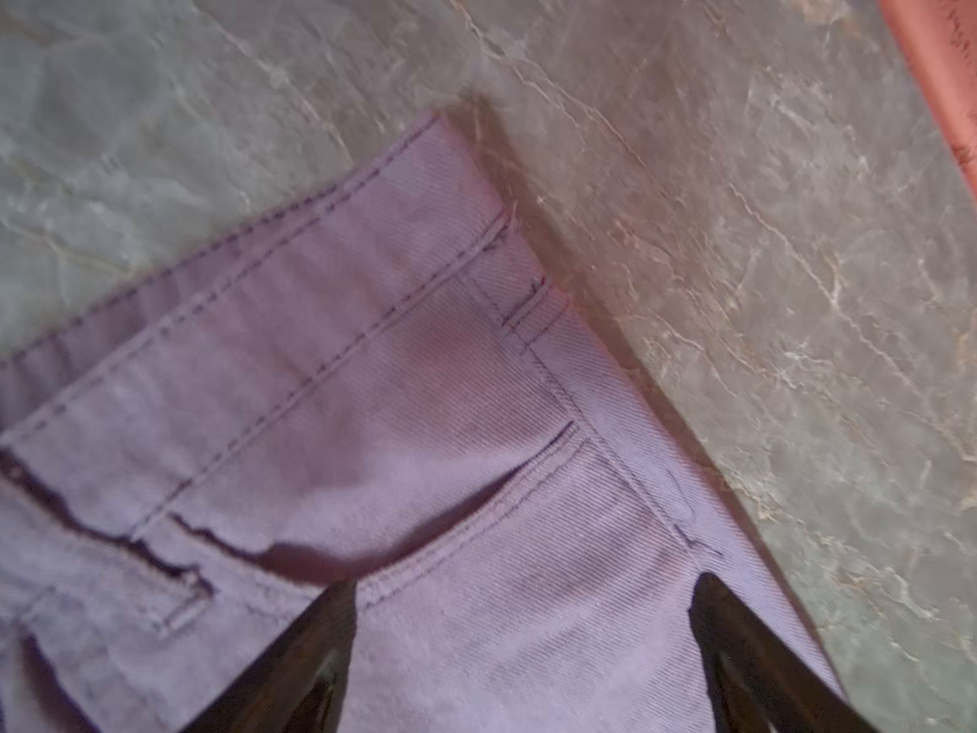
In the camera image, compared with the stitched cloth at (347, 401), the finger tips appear lower.
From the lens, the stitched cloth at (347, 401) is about 13 cm away.
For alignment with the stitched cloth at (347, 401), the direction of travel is left.
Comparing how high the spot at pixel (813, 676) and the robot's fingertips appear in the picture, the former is lower.
